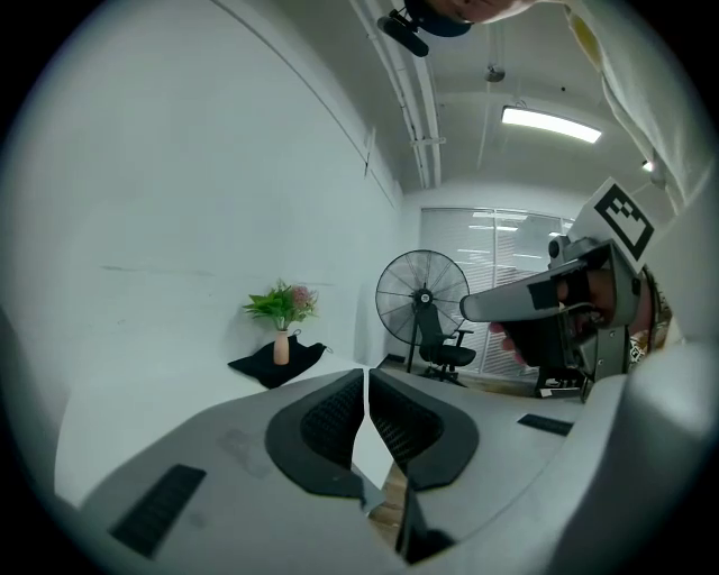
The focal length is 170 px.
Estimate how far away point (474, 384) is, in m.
1.735
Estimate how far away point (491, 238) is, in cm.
192.5
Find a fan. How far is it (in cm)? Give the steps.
Location: (420, 279)
Edge pixels: (384, 324), (461, 269)
Apparent size = √((461 − 384)² + (324 − 269)²) = 95 px
Real size ≈ 75.8 cm
Depth = focal length × real size ÷ apparent size = 170 × 75.8 ÷ 95 = 135.6 cm
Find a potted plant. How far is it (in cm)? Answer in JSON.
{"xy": [288, 304], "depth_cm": 57.1}
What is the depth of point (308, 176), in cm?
72.8
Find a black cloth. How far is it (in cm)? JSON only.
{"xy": [258, 366], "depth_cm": 48.1}
